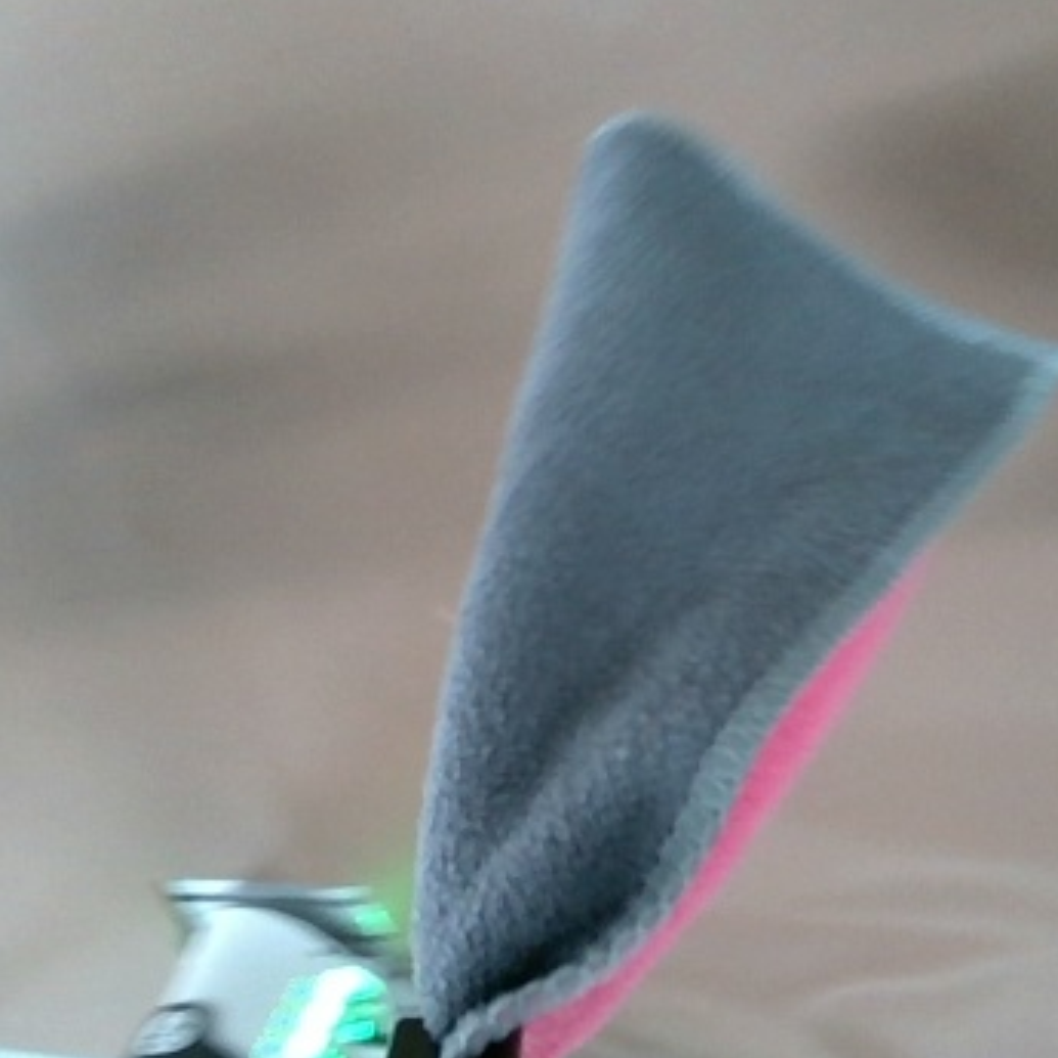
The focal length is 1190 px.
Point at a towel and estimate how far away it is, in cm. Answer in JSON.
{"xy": [755, 421], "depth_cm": 17.1}
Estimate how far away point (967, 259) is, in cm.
45.9
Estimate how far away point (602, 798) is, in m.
0.15
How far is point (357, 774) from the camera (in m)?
0.79
